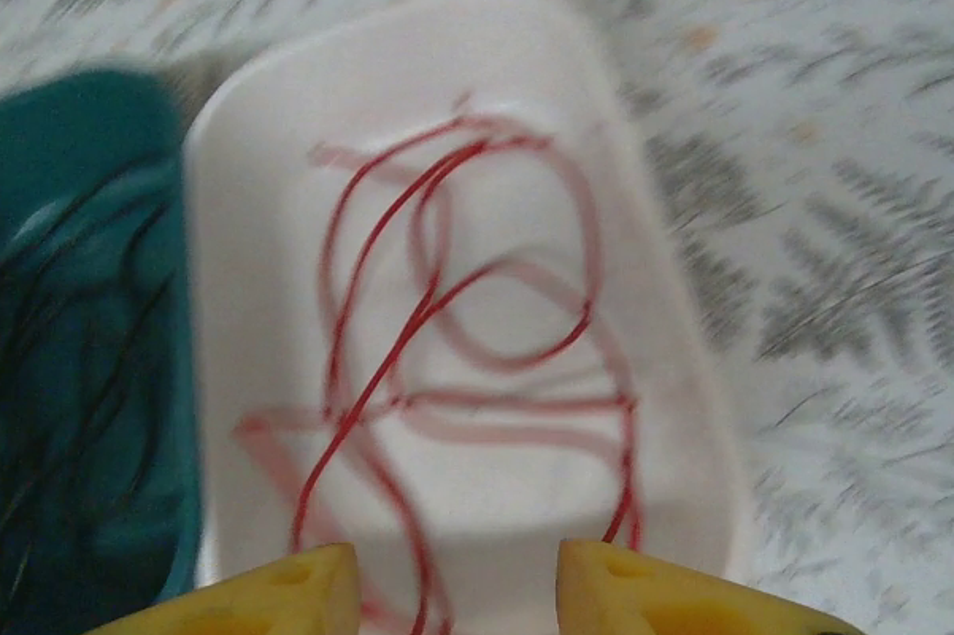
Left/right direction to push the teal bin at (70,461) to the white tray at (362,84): right.
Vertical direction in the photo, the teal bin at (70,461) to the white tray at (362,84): up.
